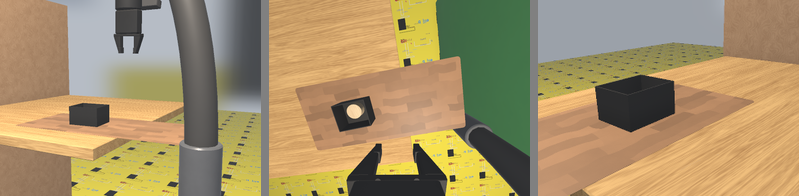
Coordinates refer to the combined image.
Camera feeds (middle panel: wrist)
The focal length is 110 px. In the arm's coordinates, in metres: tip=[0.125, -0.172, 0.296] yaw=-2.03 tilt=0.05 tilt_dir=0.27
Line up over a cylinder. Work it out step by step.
Cylinder: pixel (355, 110)
Going straight down, the gripper lands at: (400, 106)
Offset right in the picture ~ -0.135 m
Offset up in the picture ~ -0.005 m
Picture right, in the arm's axes = (cos(yaw), sin(yaw)) = (cos(-2.03), sin(-2.03)) = (-0.443, -0.896)
Picture up, in the arm's axes = (-sin(yaw), cos(yaw)) = (0.896, -0.443)
Move = offset right * picture right + offset up * picture up = -0.135 * (-0.443, -0.896) + (-0.005) * (0.896, -0.443) = (0.055, 0.123) m
Target = tip + move = (0.125, -0.172) + (0.055, 0.123) = (0.180, -0.049) m
Length of the move = sqrt(0.055**2 + 0.123**2) = 0.135 m
Lined up before the move (within 0.02 m)? 0.135 >= 0.02, so no
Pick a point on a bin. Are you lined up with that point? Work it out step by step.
Bin: pixel (350, 122)
Going straight down, the gripper lands at: (400, 106)
Offset right in the picture ~ -0.168 m
Offset up in the picture ~ -0.057 m
Picture right, in the arm's axes = (cos(yaw), sin(yaw)) = (cos(-2.03), sin(-2.03)) = (-0.443, -0.896)
Picture up, in the arm's axes = (-sin(yaw), cos(yaw)) = (0.896, -0.443)
Move = offset right * picture right + offset up * picture up = -0.168 * (-0.443, -0.896) + (-0.057) * (0.896, -0.443) = (0.023, 0.176) m
Target = tip + move = (0.125, -0.172) + (0.023, 0.176) = (0.148, 0.004) m
Length of the move = sqrt(0.023**2 + 0.176**2) = 0.177 m
Lined up (within 0.02 m)? 0.177 >= 0.02, so no
